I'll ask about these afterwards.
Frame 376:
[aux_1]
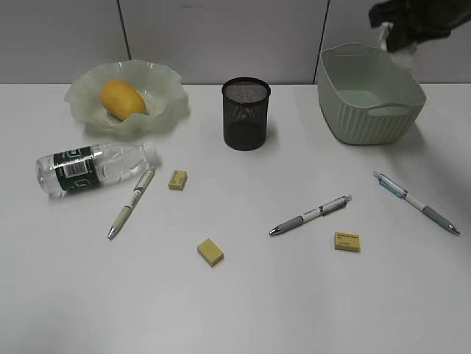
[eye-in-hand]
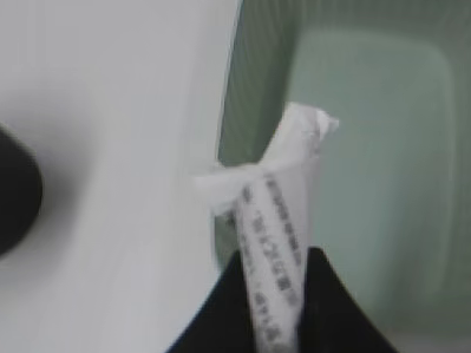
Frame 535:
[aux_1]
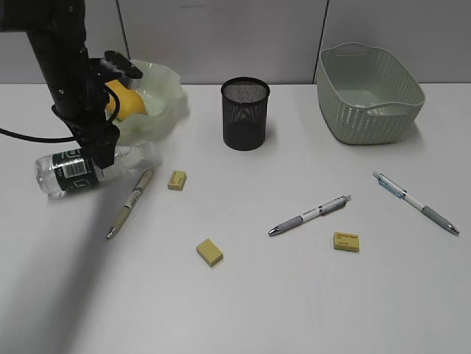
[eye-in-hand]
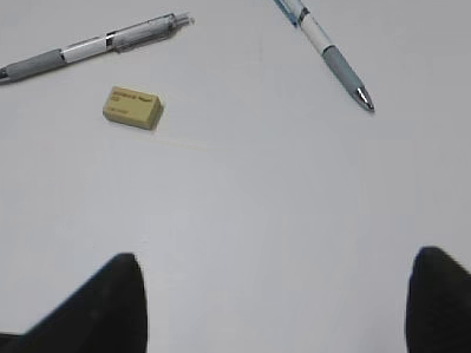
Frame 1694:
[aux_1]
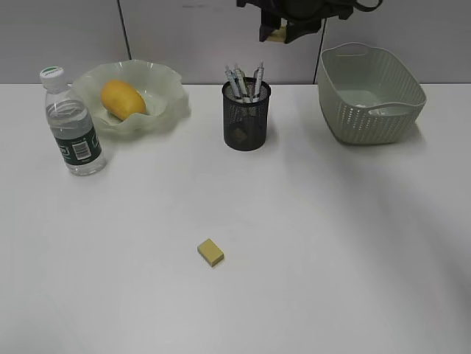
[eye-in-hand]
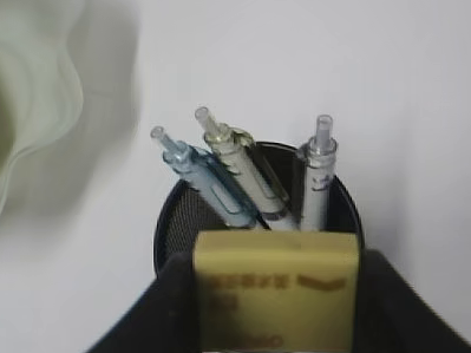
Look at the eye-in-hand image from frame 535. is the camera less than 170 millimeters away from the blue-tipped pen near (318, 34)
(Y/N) N
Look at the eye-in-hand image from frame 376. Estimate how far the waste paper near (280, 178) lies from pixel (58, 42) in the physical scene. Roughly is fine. About 309 millimeters
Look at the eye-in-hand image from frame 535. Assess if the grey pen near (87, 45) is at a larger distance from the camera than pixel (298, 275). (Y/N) Y
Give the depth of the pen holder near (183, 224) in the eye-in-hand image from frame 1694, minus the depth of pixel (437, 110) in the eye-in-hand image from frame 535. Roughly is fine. -135 millimeters
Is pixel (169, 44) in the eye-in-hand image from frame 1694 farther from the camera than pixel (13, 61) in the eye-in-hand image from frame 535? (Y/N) N
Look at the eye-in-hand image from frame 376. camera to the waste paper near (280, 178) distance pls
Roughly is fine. About 101 millimeters
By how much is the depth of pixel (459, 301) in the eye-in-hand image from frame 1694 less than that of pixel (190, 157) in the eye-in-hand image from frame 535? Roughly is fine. 95 millimeters
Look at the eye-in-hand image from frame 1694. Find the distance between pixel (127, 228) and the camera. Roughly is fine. About 338 millimeters
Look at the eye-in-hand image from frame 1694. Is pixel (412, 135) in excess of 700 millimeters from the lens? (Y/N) N
